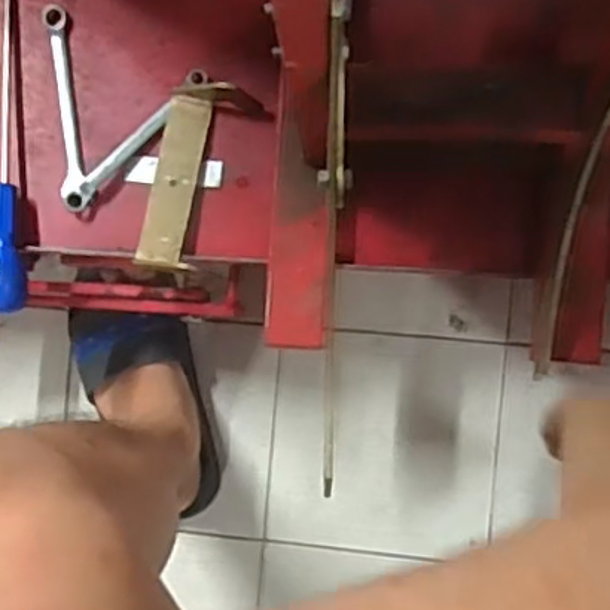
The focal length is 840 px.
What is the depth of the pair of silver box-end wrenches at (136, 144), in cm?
61.9
